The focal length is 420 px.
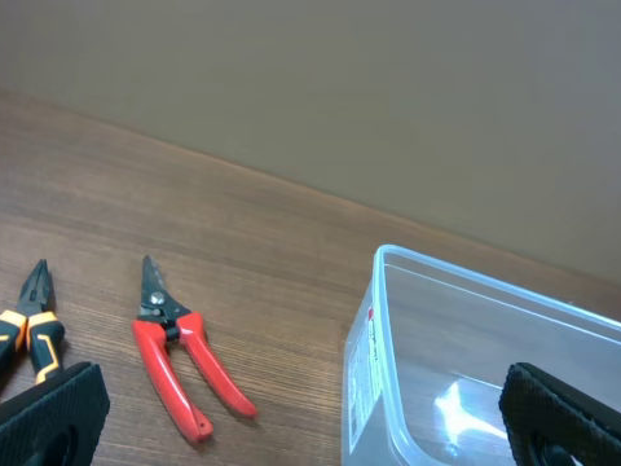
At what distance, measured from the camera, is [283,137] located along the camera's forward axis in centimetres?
60.3

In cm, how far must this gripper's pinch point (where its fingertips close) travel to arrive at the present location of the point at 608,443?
5.7

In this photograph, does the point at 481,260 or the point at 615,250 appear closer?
the point at 481,260

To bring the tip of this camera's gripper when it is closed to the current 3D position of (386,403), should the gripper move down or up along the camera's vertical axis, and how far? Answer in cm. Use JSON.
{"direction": "down", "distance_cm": 4.7}

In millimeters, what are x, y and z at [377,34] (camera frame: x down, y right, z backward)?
(-251, 84, -530)

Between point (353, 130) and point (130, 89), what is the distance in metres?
0.32

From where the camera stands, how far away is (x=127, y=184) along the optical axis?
47.7cm

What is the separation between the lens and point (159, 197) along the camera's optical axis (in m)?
0.47

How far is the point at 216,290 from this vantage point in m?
0.37

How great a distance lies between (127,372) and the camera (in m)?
0.28

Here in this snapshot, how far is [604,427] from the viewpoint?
65 mm

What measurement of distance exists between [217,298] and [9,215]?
200 mm

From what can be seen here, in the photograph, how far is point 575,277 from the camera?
2.241ft

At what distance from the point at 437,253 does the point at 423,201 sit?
9.5cm

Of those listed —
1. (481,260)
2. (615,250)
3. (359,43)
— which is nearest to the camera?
(359,43)

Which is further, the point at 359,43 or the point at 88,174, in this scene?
the point at 359,43

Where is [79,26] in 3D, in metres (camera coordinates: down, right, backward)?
(-0.267, -0.299, -0.538)

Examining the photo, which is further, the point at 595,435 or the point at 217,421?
the point at 217,421

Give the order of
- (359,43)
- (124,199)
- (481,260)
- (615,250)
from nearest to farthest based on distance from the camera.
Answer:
(124,199), (359,43), (481,260), (615,250)

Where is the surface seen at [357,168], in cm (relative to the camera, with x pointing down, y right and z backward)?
(-9.5, 7.0, -62.3)

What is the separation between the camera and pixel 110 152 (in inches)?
20.82

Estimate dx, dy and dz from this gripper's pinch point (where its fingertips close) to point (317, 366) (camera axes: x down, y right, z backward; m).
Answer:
(0.073, 0.007, -0.241)

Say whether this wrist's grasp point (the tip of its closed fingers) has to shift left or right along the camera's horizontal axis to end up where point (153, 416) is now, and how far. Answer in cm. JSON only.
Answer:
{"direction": "left", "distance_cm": 9.6}

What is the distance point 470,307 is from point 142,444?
0.838 ft

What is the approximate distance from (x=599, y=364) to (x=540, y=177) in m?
0.34

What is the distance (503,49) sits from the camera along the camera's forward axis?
533 millimetres

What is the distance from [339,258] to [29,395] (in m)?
0.43
